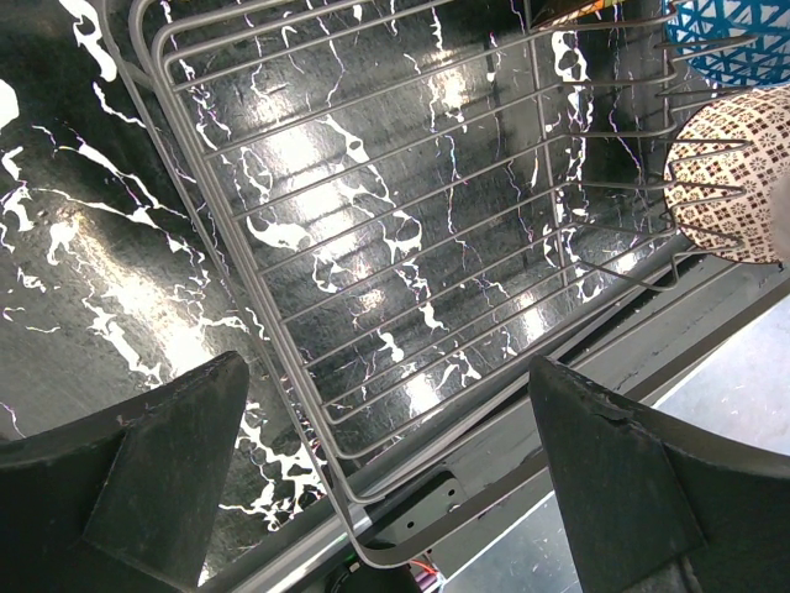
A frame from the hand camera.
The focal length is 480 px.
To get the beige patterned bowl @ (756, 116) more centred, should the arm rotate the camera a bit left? No.
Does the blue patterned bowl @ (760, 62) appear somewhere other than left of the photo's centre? Yes.
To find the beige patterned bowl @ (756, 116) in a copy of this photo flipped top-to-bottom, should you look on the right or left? Right.
